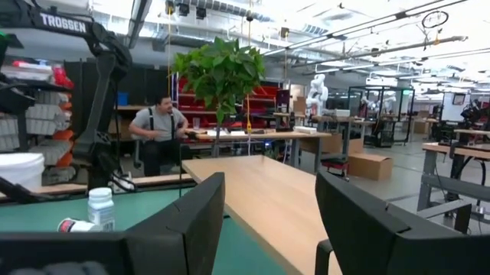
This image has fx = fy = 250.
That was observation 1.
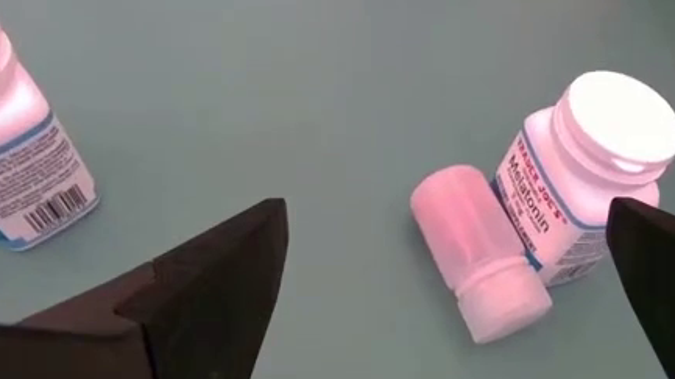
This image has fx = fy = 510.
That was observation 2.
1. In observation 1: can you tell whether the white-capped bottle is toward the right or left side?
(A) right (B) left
(B)
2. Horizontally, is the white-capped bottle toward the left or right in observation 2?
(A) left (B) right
(B)
